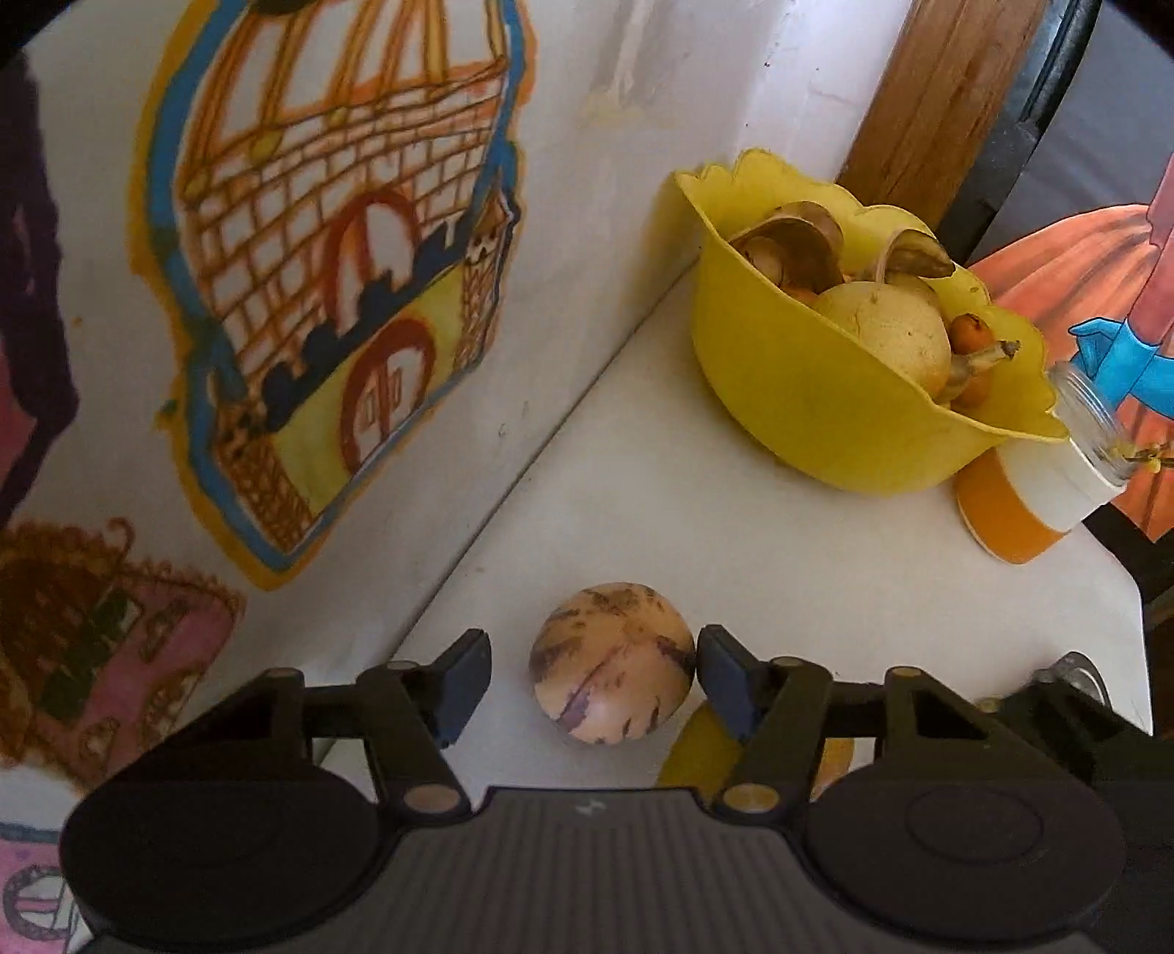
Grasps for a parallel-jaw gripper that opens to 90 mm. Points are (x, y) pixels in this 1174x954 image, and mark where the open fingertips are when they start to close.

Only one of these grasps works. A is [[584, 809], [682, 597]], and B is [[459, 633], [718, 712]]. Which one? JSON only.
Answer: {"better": "A", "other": "blocked"}

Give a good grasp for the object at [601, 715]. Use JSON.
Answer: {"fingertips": [[576, 812], [627, 566]]}

